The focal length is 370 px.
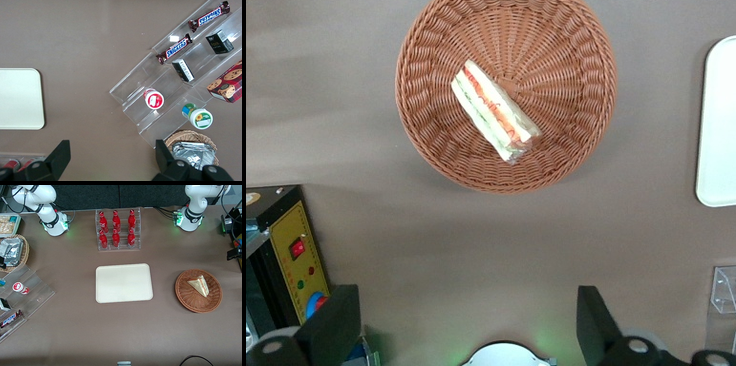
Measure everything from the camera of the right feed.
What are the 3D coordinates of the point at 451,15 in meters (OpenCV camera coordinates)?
(-0.052, -0.219, 0.476)

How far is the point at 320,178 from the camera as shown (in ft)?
1.994

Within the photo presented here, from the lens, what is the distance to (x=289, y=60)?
53.5 centimetres

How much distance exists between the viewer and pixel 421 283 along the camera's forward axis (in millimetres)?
685

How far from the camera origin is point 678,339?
72.0 centimetres

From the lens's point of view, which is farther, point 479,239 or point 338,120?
point 479,239

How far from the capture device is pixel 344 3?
503mm

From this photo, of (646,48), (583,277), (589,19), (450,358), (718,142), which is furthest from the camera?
(450,358)

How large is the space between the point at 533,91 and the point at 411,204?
272 millimetres

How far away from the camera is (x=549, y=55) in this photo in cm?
50.5

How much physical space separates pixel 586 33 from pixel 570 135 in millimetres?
143

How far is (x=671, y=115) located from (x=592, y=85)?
14.4 cm

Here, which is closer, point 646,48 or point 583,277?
point 646,48

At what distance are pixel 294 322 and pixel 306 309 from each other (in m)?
0.030

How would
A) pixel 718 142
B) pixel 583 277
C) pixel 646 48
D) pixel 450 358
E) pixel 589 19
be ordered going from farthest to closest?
pixel 450 358
pixel 583 277
pixel 718 142
pixel 646 48
pixel 589 19

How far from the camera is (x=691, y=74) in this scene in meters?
0.524

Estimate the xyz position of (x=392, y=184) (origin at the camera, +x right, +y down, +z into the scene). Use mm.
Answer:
(-160, 1, 608)

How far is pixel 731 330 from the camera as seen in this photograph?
0.705 metres

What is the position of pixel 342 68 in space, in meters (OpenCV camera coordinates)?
(-0.215, -0.167, 0.538)

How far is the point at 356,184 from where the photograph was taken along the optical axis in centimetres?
60.9

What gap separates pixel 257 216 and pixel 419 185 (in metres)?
0.226

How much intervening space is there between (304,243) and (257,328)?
136 mm

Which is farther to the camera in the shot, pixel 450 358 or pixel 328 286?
pixel 450 358
